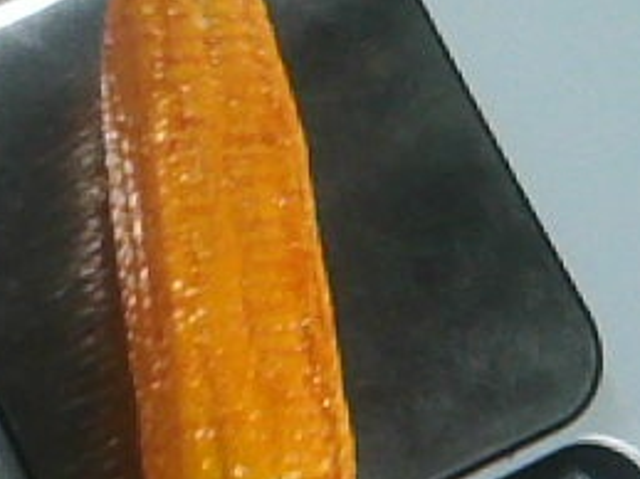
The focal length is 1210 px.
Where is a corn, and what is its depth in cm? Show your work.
Position in the image: (243, 420)
Opposite edges: (117, 268), (320, 242)
Size in the image = sqrt((320 - 117)^2 + (268 - 242)^2) = 205 px
Actual size ≈ 4.0 cm
Depth = focal length * actual size / size in the image = 1210 * 4.0 / 205 = 23.6 cm
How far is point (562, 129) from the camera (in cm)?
34.2
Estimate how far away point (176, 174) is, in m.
0.228
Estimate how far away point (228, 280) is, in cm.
22.3
